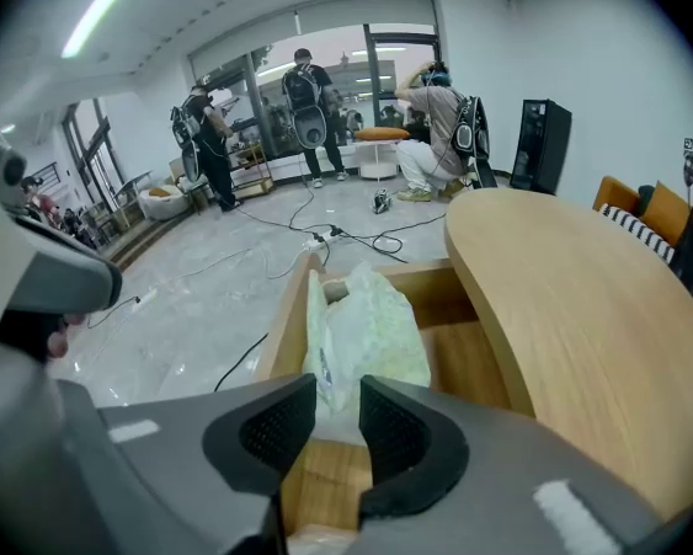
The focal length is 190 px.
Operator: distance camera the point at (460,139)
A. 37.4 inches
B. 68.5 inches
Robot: A
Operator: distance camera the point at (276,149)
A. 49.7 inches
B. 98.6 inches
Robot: B
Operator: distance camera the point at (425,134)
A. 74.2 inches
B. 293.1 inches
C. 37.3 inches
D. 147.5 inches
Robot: A
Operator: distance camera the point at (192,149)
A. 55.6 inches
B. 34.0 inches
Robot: A
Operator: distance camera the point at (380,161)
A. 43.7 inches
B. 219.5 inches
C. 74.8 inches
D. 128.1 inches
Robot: C
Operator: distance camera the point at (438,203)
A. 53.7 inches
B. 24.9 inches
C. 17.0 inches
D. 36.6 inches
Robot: A
